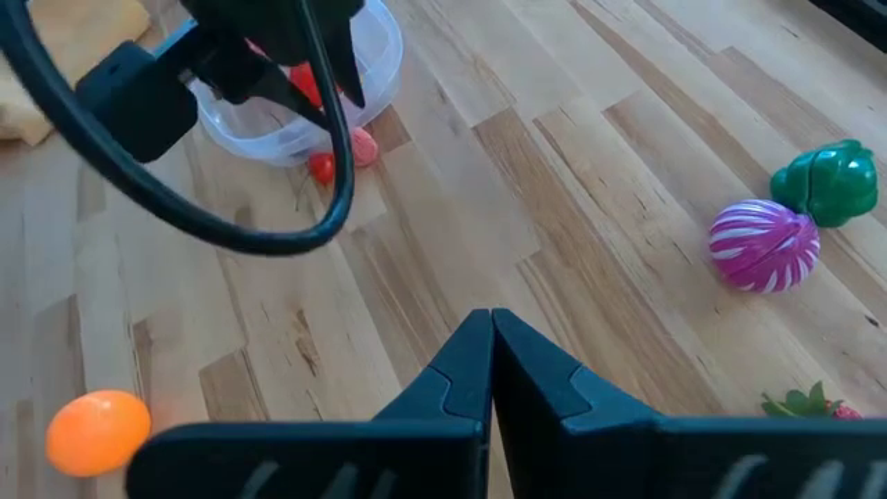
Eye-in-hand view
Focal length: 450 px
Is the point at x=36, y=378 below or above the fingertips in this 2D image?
below
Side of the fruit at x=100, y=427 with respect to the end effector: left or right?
left
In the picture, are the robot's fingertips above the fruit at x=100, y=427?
yes
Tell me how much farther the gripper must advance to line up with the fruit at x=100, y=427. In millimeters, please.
128
